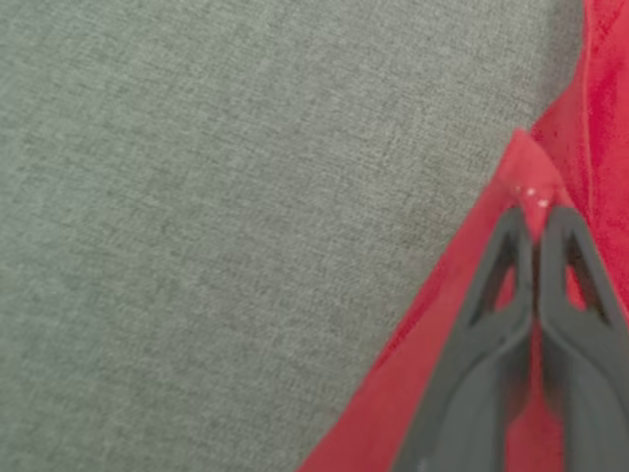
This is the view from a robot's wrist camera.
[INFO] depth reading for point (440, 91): 18.1 cm
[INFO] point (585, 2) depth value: 17.9 cm
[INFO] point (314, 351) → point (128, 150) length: 6.7 cm
